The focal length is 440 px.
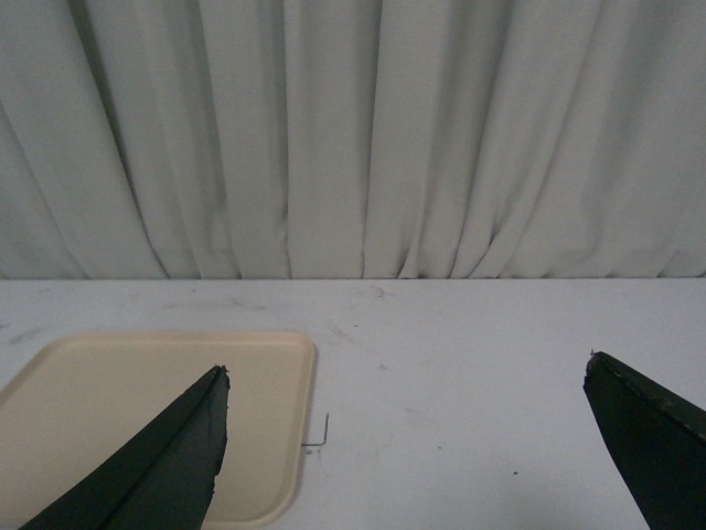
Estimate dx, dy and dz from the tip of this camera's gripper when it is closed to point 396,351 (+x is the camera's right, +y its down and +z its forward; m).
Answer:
(0.041, 0.069, 0.396)

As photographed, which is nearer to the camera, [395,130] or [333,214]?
[395,130]

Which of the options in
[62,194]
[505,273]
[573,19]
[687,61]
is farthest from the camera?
[505,273]

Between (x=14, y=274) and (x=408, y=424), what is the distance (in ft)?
1.965

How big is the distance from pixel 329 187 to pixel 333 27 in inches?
6.71

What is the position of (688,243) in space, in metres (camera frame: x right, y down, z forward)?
(0.445, -0.036, 0.578)

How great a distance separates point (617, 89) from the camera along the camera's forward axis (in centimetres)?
47.0

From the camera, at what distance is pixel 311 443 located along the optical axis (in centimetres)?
39.0

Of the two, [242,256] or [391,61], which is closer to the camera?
[391,61]

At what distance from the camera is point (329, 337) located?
0.518 m

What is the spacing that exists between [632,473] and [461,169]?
0.480m

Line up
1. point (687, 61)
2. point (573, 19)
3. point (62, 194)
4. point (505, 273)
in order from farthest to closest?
point (505, 273) > point (62, 194) > point (687, 61) > point (573, 19)

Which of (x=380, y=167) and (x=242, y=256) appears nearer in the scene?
(x=380, y=167)

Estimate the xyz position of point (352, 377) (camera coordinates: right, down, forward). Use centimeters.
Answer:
(-0.1, 11.2, 46.2)

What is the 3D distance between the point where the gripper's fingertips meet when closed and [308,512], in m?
0.290

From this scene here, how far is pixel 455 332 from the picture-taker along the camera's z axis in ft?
1.712

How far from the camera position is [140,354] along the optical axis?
49.5cm

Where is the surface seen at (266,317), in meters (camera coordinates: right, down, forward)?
(-0.110, 0.059, 0.554)

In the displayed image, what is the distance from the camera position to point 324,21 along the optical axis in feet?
1.404

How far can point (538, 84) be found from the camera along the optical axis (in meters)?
0.452

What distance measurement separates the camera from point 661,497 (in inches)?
2.99

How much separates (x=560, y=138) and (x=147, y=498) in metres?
0.532

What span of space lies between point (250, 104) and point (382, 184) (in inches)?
6.73

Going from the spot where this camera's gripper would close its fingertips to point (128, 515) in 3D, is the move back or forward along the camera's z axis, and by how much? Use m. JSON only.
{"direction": "back", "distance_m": 0.032}

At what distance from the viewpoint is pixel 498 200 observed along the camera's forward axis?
538mm

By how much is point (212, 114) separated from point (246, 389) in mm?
302

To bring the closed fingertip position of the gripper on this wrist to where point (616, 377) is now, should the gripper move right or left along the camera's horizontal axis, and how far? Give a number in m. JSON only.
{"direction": "right", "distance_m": 0.043}
